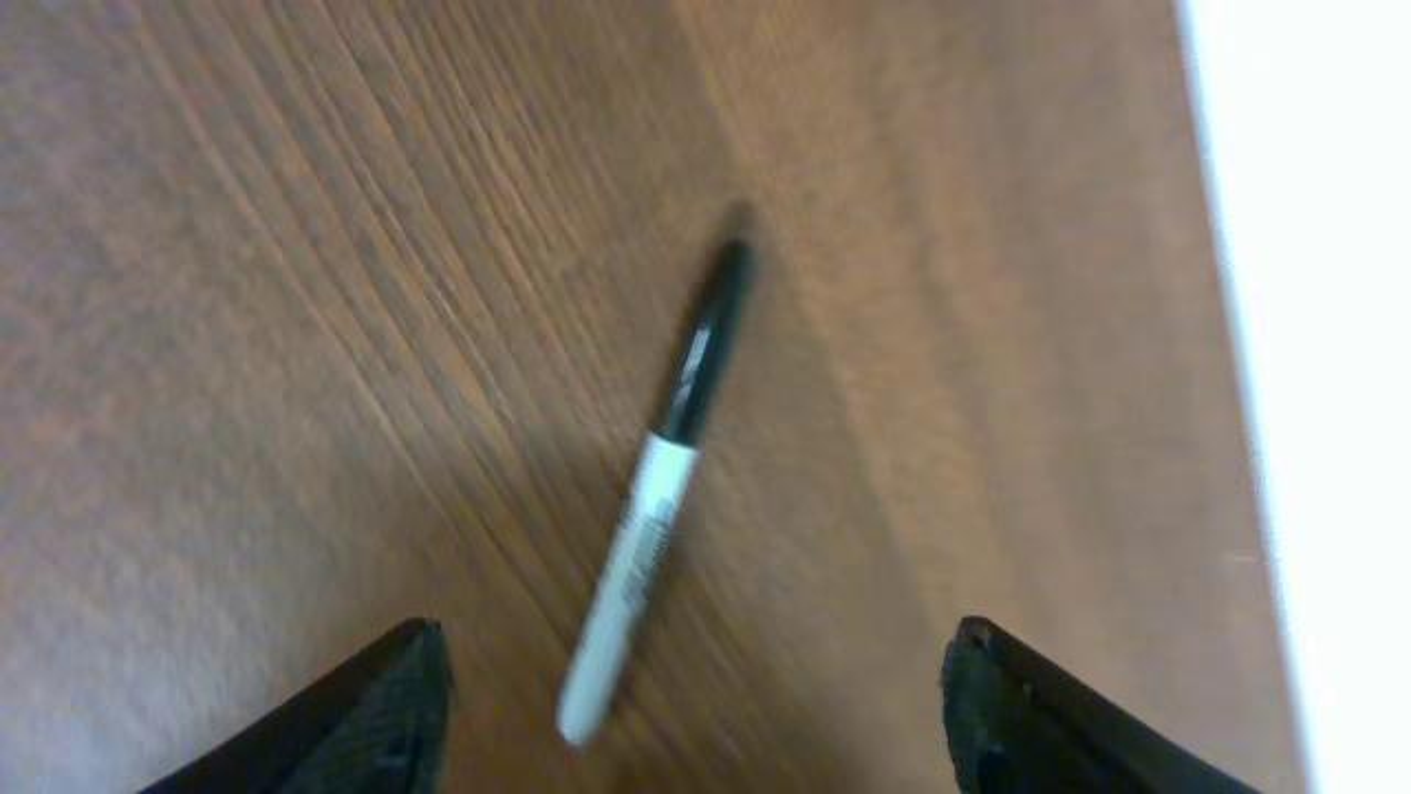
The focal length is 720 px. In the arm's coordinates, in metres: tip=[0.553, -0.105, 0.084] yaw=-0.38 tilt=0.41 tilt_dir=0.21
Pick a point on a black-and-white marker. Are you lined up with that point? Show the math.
Black-and-white marker: at (660, 477)
Where the gripper would land: (577, 447)
Error right in the picture ≈ 0.019 m
Error up in the picture ≈ -0.008 m
Picture right, in the arm's axes = (cos(yaw), sin(yaw)) = (cos(-0.38), sin(-0.38)) = (0.929, -0.371)
Picture up, in the arm's axes = (-sin(yaw), cos(yaw)) = (0.371, 0.929)
Move = error right × picture right + error up × picture up = 0.019 × (0.929, -0.371) + (-0.008) × (0.371, 0.929) = (0.015, -0.014) m
Goal = tip + move = (0.553, -0.105) + (0.015, -0.014) = (0.568, -0.119) m
Distance to move = √(0.015² + (-0.014)²) = 0.021 m
Lined up (within 0.02 m)? 0.021 ≥ 0.02, so no
